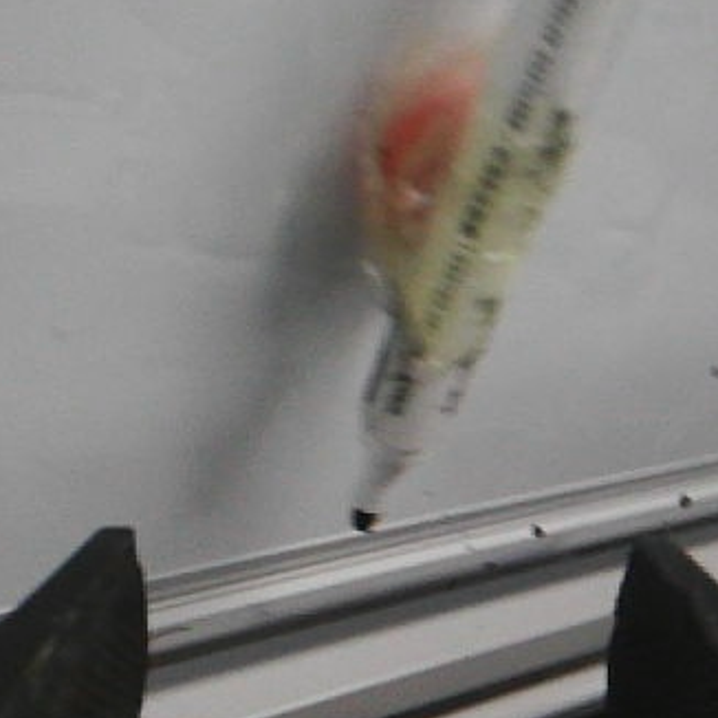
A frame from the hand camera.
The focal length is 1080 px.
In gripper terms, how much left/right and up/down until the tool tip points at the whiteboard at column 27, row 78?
4.9 cm left; 4.7 cm up
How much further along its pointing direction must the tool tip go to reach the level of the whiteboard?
About 5.7 cm
